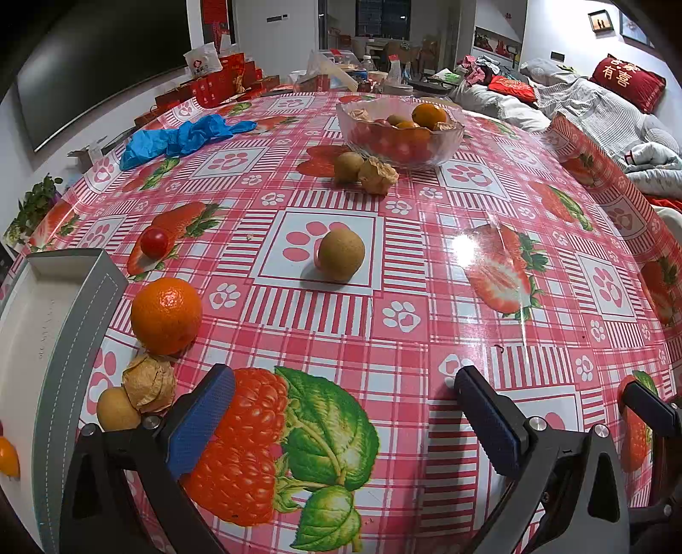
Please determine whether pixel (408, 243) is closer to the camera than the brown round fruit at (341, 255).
No
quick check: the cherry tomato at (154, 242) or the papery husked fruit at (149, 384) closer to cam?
papery husked fruit
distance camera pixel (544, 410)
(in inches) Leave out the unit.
3.8
